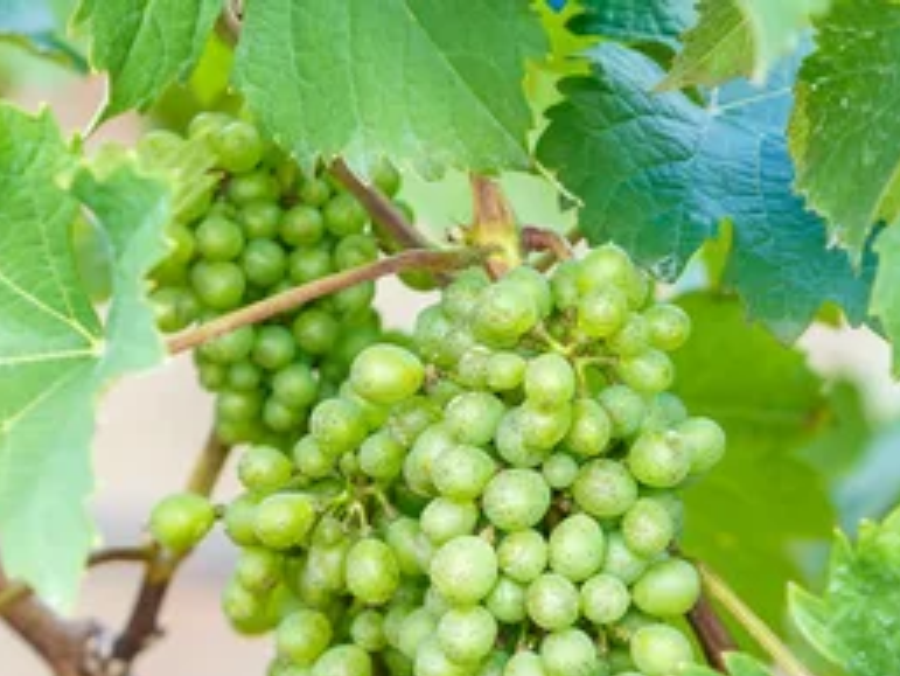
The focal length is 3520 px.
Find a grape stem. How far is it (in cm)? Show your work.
Location: (320, 292)
Opposite edges: (166, 341), (481, 250)
Size in the image = sqrt((481 - 166)^2 + (341 - 250)^2) = 328 px
Physical size ≈ 7.2 cm
Distance from the camera = focal length * physical size / size in the image = 3520 * 7.2 / 328 = 77.3 cm
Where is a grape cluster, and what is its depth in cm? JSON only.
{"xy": [457, 628], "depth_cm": 73.6}
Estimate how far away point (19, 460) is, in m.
0.72
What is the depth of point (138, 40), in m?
0.78
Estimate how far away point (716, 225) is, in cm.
83.1
